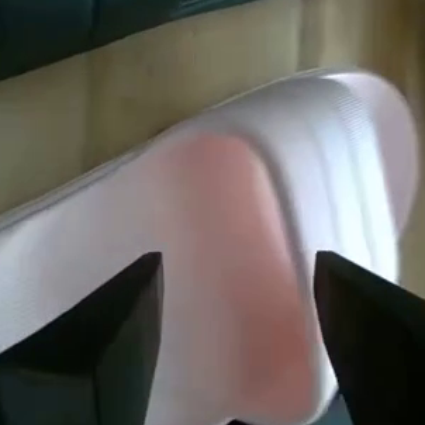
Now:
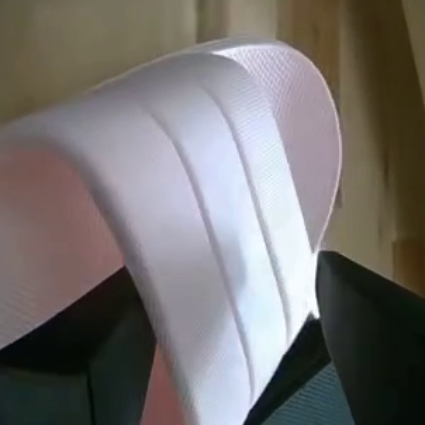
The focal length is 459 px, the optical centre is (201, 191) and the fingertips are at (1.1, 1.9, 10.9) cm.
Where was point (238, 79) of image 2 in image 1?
[350, 97]
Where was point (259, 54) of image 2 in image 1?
[362, 81]
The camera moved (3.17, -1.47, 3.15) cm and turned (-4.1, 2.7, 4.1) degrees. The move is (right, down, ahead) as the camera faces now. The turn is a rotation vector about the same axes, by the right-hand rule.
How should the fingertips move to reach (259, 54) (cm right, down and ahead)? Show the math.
Match in image 1: (362, 81)
Lens distortion: small
With the camera's turn undone = (362, 81) rotated by (4.1, -2.7, -4.1) degrees = (332, 37)
Shift in x = 332 − 259 = 73 px
Pixels from centre = 332 − 201 = 131 px
Depth = (focal length × move right − pixels from centre × move ahead) / shift = (459 × 3.17 − 131 × 3.15) / 73 = (1455.03 − 412.65) / 73 = 1042.38 / 73 = 14.3 cm
Right of the camera = (x − centre x) × depth / focal length = (259 − 201) × 14.3 / 459 = 1.8 cm
Down from the camera = (y − centre y) × depth / focal length = (54 − 191) × 14.3 / 459 = -4.3 cm
Offset = (right, down, depth) − fingertips = (1.8, -4.3, 14.3) − (1.1, 1.9, 10.9) = (0.7, -6.2, 3.4) cm
Would closing now pinch that exact spot? no
